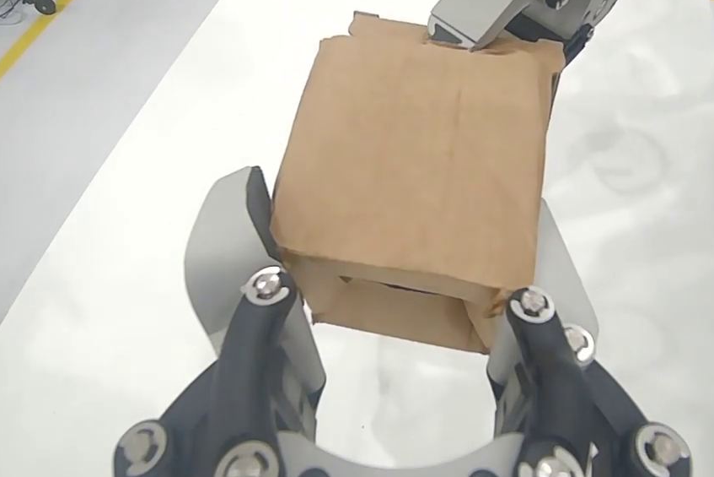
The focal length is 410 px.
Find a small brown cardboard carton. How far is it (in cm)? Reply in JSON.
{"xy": [410, 180], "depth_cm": 10.8}
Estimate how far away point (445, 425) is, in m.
0.263
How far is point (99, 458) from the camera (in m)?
0.259
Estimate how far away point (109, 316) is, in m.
0.312
